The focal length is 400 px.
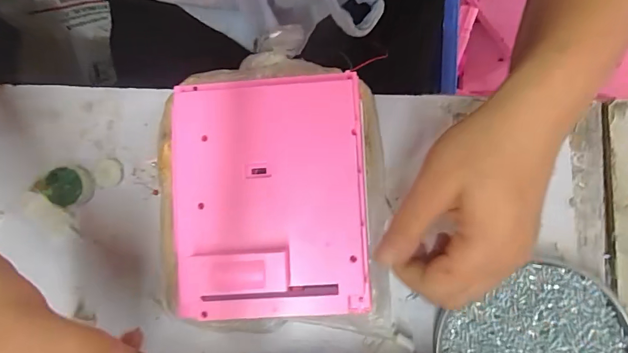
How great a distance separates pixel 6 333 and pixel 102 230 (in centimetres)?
16.4

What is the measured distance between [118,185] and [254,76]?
144mm

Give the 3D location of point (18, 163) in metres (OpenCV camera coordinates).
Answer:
(-0.248, -0.011, 0.332)

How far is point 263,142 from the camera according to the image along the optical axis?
0.849ft

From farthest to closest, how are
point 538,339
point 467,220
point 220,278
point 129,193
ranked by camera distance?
1. point 129,193
2. point 538,339
3. point 220,278
4. point 467,220

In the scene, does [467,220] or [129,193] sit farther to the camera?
[129,193]

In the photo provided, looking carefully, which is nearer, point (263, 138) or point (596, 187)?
point (263, 138)

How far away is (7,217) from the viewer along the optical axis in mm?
322

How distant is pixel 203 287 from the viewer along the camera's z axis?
24.4 centimetres

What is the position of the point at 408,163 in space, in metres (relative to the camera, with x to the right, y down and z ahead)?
(0.076, -0.010, 0.319)

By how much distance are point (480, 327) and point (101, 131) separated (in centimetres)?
33.5

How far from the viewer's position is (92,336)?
0.18 metres

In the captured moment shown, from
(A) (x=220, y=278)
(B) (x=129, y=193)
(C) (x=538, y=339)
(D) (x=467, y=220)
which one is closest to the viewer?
(D) (x=467, y=220)

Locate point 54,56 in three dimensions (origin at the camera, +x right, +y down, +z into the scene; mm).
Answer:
(-490, -227, 749)

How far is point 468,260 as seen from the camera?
0.20 m

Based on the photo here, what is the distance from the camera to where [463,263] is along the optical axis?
20.5cm

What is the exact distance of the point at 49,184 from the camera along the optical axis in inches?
12.23

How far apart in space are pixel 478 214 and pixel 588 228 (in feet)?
0.55

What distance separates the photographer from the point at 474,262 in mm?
202

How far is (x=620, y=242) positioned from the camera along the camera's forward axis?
296 millimetres

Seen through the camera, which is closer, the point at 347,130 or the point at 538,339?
the point at 347,130

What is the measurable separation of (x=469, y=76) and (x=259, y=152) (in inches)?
23.52

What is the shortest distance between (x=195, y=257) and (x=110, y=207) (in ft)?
0.39
